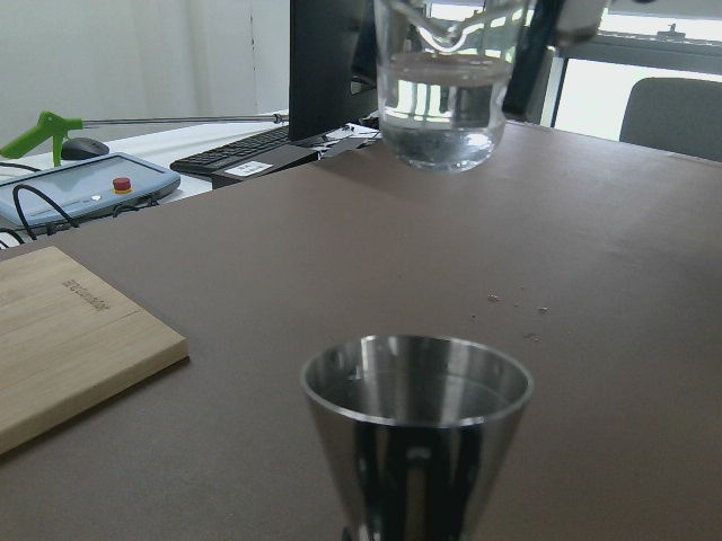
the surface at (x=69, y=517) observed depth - 29 cm
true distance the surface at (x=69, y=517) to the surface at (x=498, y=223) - 56 cm
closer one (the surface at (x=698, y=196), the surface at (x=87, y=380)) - The surface at (x=87, y=380)
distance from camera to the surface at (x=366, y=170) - 85 cm
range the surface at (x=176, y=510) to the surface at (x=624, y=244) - 57 cm
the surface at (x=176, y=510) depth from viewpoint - 30 cm
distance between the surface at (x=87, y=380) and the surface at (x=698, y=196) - 86 cm
